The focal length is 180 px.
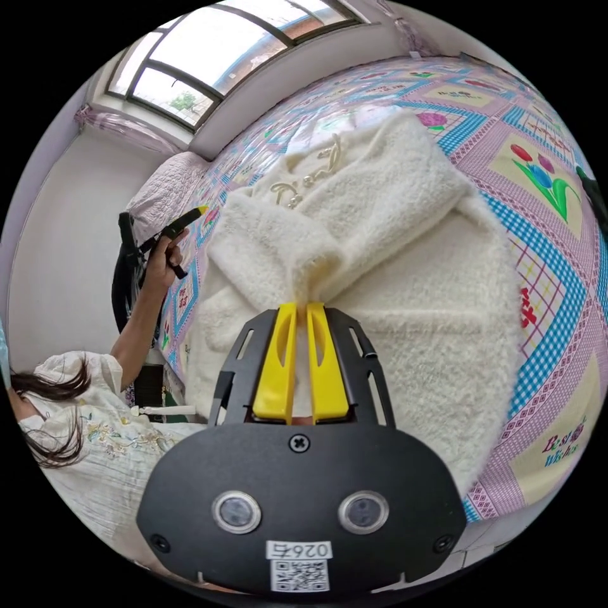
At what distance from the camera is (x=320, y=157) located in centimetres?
28.0

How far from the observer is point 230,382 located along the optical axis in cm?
7.0

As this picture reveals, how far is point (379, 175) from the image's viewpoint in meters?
0.165

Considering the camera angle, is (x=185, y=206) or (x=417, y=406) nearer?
(x=417, y=406)

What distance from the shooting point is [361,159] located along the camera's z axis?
0.191m

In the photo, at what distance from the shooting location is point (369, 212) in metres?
0.165

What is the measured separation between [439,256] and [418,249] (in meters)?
0.021

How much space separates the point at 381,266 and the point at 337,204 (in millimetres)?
95

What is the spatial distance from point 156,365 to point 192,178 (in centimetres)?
212.2

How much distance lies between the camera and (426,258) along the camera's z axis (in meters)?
0.141

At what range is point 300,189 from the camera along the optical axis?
0.256 metres

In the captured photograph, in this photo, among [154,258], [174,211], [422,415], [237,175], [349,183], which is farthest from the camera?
[174,211]

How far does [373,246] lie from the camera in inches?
5.98

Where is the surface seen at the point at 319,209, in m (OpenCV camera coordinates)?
(0.018, -0.126, 0.205)

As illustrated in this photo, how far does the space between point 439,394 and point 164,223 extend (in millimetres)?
1974

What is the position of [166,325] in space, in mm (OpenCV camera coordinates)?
(-608, 69, 644)

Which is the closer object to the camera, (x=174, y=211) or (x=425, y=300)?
(x=425, y=300)

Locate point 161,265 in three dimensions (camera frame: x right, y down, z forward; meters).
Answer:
(-0.265, -0.080, 0.261)

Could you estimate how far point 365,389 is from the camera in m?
0.066

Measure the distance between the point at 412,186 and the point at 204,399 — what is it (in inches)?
17.42

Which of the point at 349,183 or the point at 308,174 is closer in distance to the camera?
the point at 349,183

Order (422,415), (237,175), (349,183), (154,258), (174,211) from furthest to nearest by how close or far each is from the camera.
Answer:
(174,211), (237,175), (154,258), (349,183), (422,415)

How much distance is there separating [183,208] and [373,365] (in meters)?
1.972
